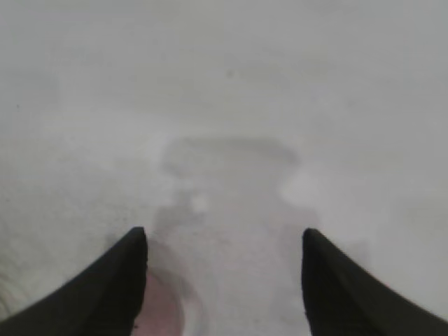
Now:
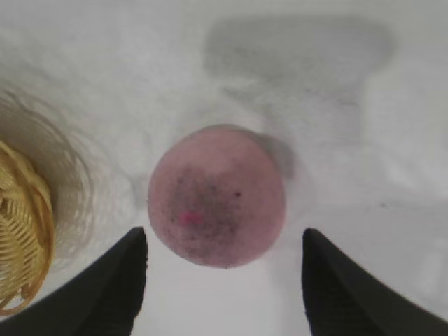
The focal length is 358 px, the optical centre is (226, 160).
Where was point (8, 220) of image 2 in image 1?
out of view
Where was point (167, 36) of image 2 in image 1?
[76, 190]
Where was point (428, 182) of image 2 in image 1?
[283, 290]
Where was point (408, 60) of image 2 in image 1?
[254, 201]
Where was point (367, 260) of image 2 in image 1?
out of view
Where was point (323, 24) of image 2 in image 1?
[194, 178]
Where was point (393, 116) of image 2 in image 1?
[250, 242]
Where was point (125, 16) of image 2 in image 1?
[41, 177]
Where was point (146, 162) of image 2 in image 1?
hidden
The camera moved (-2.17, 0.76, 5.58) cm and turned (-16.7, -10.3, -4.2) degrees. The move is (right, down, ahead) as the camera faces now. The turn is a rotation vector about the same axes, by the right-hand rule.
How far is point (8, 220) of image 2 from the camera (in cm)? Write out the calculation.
In image 1: out of view, so can't triangulate
Depth ≈ 20.3 cm
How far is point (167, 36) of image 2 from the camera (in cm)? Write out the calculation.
In image 1: (76, 190)
Lens distortion: small
Without the rotation = (76, 190) rotated by (16.7, 10.3, 4.2) degrees = (147, 77)
Disparity in y = 77 − 36 = 41 px
Pixels from centre = 77 − 160 = -83 px
Depth = (focal length × move down − pixels from centre × move ahead) / disparity = (358 × 0.76 − (-83) × 5.58) / 41 = (272.08 − (-463.14)) / 41 = 735.22 / 41 = 17.9 cm
